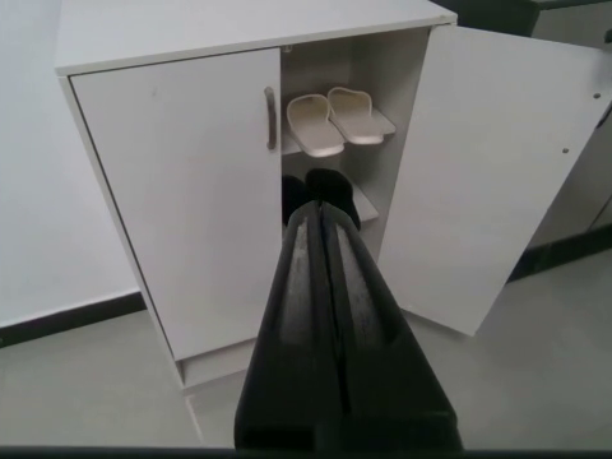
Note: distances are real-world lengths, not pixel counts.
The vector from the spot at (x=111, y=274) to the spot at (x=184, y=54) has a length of 77.8 cm.
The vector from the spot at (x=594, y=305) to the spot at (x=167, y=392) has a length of 131.1 cm.
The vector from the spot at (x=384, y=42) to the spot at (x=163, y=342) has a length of 73.5 cm.
